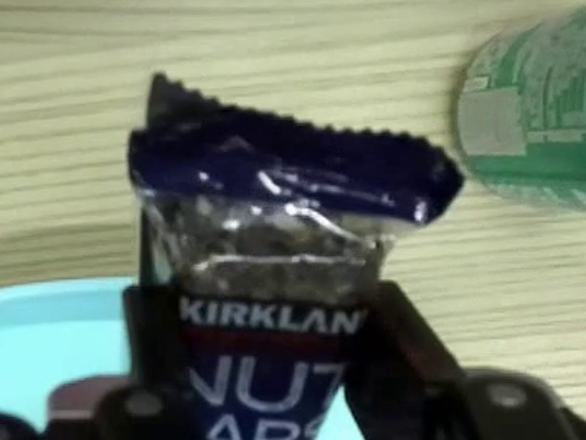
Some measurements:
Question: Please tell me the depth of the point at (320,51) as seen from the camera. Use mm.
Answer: 332 millimeters

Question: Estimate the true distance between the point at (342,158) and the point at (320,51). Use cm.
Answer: 18 centimeters

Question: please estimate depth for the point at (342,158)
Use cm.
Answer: 16 centimeters

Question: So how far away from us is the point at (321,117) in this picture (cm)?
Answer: 33 centimeters

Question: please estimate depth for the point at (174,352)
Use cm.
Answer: 14 centimeters

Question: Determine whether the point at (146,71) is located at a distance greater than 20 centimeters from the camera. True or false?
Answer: true

